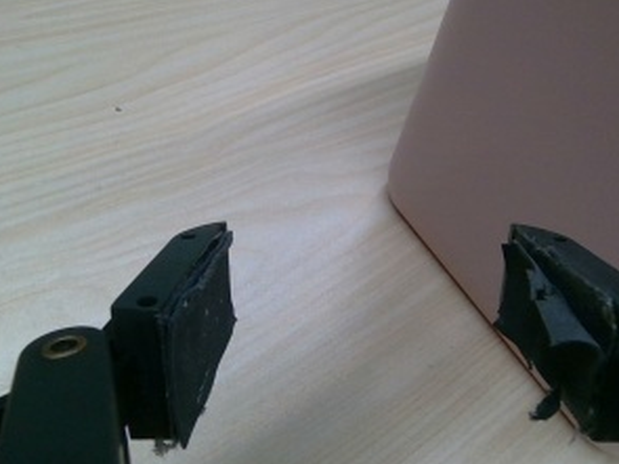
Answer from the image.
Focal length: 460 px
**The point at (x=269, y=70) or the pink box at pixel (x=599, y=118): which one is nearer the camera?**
The pink box at pixel (x=599, y=118).

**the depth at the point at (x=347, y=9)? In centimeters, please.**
Approx. 29.6 cm.

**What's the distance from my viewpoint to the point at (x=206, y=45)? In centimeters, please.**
Approx. 25.3 cm.

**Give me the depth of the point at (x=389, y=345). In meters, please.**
Approx. 0.166 m.

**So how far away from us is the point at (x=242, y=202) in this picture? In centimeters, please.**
Approx. 19.5 cm.

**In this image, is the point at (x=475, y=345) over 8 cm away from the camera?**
Yes.

